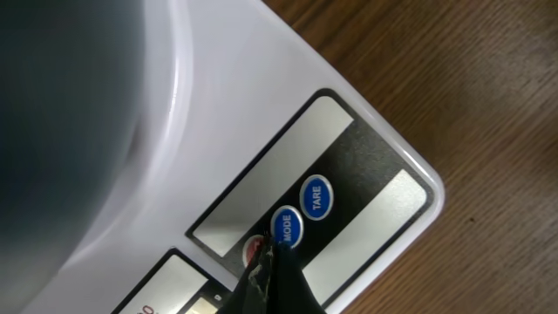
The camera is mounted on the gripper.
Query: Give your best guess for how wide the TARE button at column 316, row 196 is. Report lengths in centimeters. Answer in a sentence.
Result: The width of the TARE button at column 316, row 196 is 1.1cm.
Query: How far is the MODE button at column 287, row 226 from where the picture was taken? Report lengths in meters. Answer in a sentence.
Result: From where the picture was taken, the MODE button at column 287, row 226 is about 0.097m away.
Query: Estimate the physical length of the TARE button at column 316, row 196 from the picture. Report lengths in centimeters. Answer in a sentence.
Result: The estimated length of the TARE button at column 316, row 196 is 1.6cm.
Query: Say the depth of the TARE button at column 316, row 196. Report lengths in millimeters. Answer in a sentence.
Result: The TARE button at column 316, row 196 is at a depth of 95mm.
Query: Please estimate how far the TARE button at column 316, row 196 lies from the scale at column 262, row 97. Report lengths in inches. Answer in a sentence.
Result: The scale at column 262, row 97 lies at a distance from the TARE button at column 316, row 196 of about 1.5in.
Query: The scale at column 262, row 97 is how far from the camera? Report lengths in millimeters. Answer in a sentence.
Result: The scale at column 262, row 97 lies at roughly 91mm from the camera.
